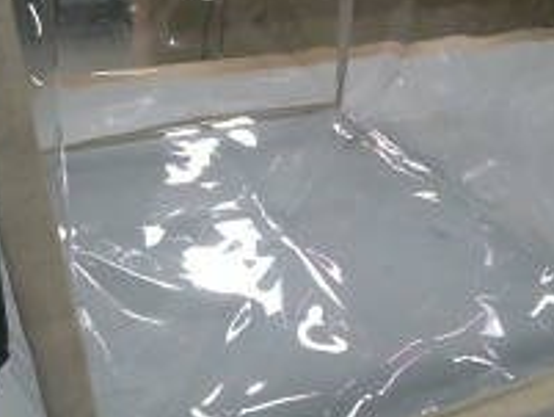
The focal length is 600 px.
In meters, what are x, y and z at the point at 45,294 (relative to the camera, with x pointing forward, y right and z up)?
(0.088, -0.035, -0.013)

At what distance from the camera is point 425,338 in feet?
0.696

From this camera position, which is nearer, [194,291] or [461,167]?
[194,291]

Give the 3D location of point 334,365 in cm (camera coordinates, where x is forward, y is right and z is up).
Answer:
(19.8, 1.9, -5.2)

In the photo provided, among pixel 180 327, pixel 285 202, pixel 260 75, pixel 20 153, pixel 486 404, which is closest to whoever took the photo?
pixel 20 153

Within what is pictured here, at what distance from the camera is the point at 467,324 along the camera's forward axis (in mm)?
219

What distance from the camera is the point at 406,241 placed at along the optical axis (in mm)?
265

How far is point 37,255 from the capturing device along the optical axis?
86 millimetres

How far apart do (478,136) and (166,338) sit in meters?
0.246

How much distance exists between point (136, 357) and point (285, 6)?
1.123ft

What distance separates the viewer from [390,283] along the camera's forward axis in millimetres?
238

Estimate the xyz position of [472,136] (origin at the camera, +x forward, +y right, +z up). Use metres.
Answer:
(0.370, 0.117, 0.043)

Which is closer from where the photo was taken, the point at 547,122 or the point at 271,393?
the point at 271,393

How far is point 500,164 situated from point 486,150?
0.017m

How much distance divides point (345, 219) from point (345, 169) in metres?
0.052

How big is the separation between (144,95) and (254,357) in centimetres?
26.0

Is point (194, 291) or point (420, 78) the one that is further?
point (420, 78)

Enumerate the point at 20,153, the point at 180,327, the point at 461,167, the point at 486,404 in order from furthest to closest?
the point at 461,167
the point at 180,327
the point at 486,404
the point at 20,153

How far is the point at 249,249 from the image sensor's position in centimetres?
25.3

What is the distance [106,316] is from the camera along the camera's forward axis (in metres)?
0.211

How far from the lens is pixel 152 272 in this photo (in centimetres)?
23.5

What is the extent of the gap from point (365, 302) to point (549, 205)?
0.128 metres

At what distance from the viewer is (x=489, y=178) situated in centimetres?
32.2
